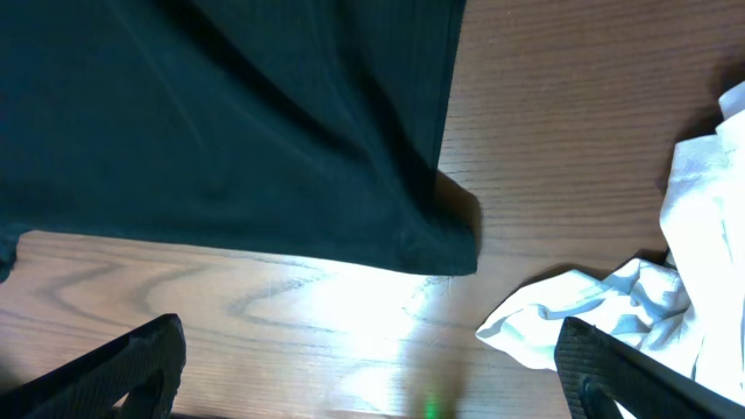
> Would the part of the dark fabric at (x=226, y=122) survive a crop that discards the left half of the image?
no
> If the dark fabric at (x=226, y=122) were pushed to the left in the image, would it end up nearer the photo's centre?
no
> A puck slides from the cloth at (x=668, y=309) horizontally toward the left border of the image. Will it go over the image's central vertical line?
yes
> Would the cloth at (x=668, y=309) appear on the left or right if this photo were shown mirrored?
left
